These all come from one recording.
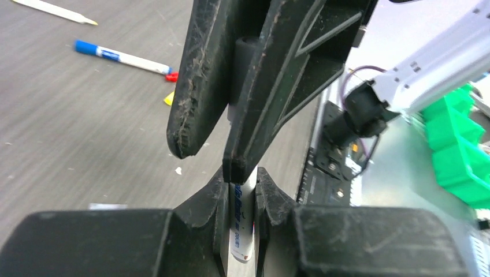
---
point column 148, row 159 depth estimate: 34.7 centimetres
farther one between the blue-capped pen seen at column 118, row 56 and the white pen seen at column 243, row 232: the blue-capped pen
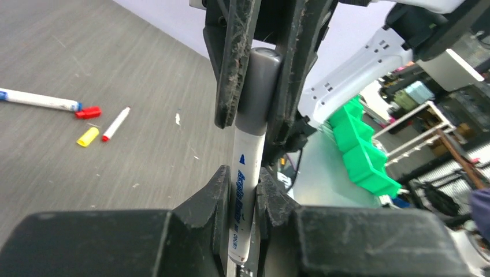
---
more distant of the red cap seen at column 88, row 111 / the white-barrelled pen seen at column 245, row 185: the red cap
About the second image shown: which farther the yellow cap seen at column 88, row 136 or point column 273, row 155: point column 273, row 155
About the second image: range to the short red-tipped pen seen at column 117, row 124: 38.9 centimetres
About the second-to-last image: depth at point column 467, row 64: 33.6 centimetres
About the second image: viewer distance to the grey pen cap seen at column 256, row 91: 8.4 centimetres
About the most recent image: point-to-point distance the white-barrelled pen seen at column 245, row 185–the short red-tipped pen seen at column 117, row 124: 34.8 centimetres
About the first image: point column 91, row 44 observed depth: 38.0 centimetres
